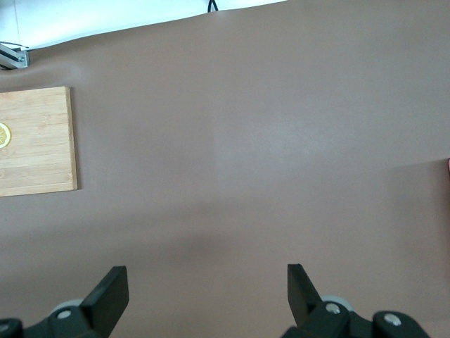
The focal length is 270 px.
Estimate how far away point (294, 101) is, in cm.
59.7
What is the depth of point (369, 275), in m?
0.586
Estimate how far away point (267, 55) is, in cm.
60.1
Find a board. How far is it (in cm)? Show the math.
Position in the image: (38, 165)
Endpoints: (30, 90), (39, 192)
Span in the image = √((39 − 30)² + (192 − 90)²) = 102 px
Real span ≈ 23.6 cm
Depth = focal length × real span ÷ span in the image = 270 × 23.6 ÷ 102 = 62.5 cm
